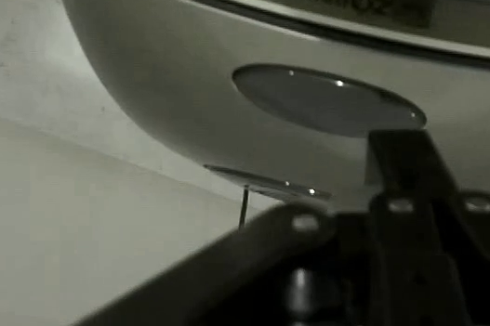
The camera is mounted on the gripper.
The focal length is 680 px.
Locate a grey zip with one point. Not found.
Find a grey oval button. Give the pixel, then the depth in inches. <313, 97>, 8.1 inches
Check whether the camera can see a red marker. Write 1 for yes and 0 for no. 0
